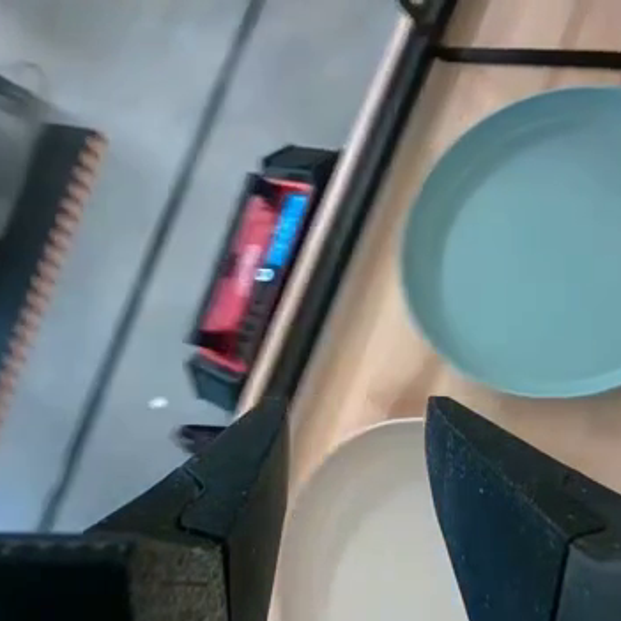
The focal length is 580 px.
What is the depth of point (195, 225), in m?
1.848
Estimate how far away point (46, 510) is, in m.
1.960
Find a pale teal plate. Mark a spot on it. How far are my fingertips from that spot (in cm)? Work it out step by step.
Where the fingertips would meet: pixel (366, 423), depth: about 11.0 cm
Pale teal plate: pixel (579, 229), depth: about 33.7 cm
Forward = object depth - fingertip depth = 33.7 - 11.0 = 22.7 cm
Right of the fingertips: about 14.7 cm
Down from the fingertips: about -7.5 cm
Total distance = sqrt(forward^2 + right^2 + down^2) = sqrt(22.7^2 + 14.7^2 + (-7.5)^2) = 28.1 cm
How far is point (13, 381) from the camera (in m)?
2.251
